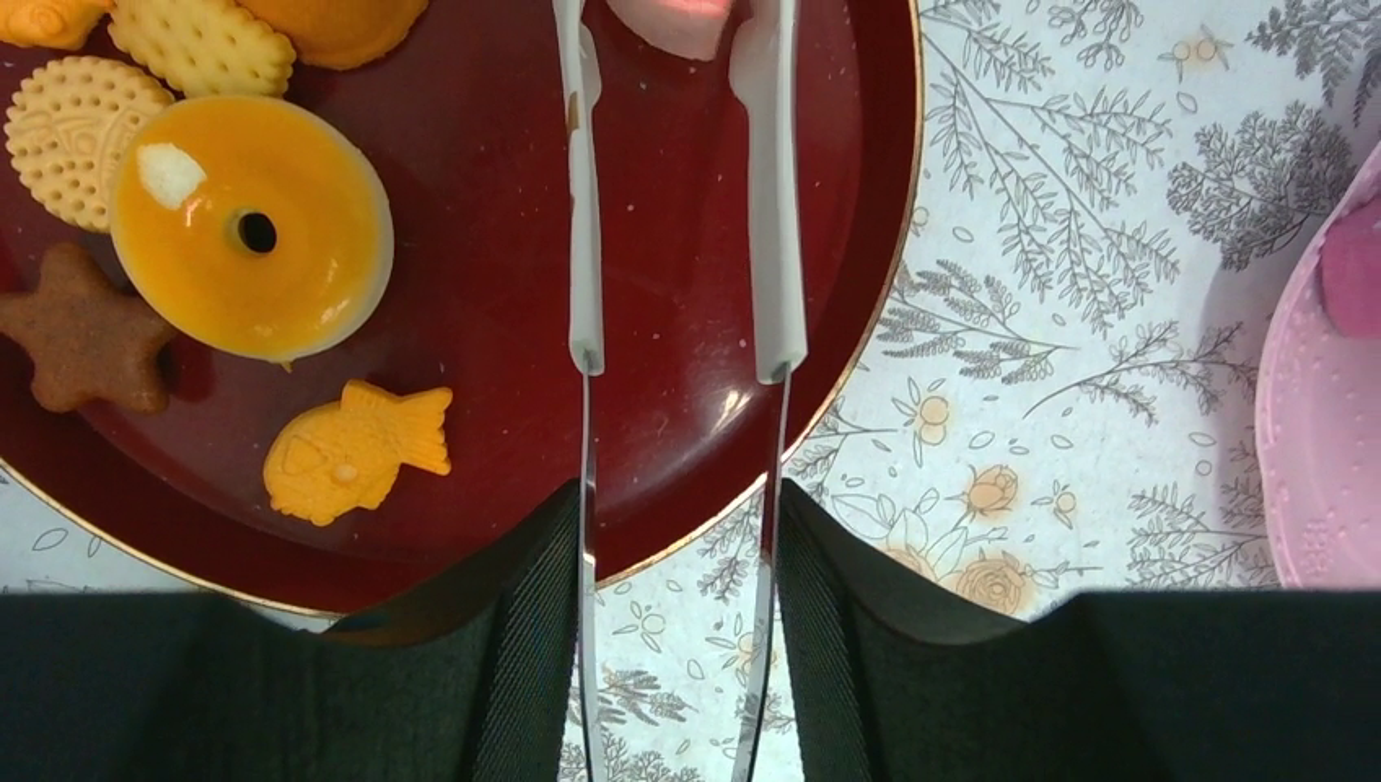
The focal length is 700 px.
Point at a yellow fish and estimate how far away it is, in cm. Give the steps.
Location: (349, 455)
Edge pixels: (267, 491), (452, 401)
Apparent span = sqrt((452 - 267)^2 + (491 - 401)^2) = 206 px
True span: about 6.1 cm
Depth = focal length * true span / apparent span = 700 * 6.1 / 206 = 20.7 cm
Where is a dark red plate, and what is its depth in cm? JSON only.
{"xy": [684, 391], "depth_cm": 23.5}
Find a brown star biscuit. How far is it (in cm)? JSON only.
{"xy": [80, 336], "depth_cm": 19.8}
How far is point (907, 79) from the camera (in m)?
0.204
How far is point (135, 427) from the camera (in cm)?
22.2
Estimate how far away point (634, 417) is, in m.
0.235
